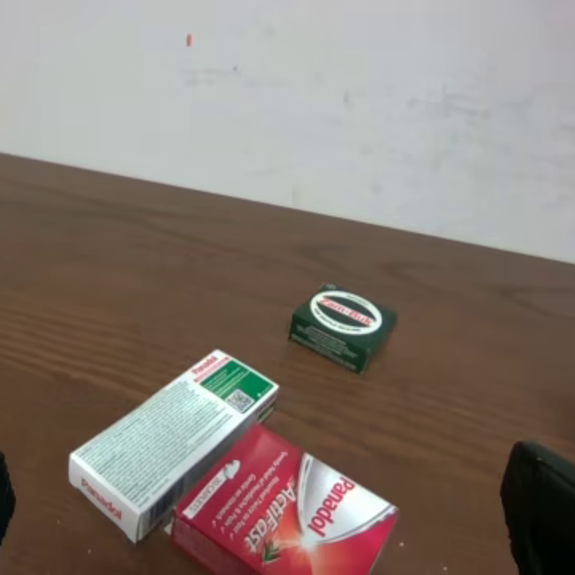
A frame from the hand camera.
From the look of it, the dark green box is 15.1 inches from the camera.
Edge to edge, the dark green box spans 2.6 inches.
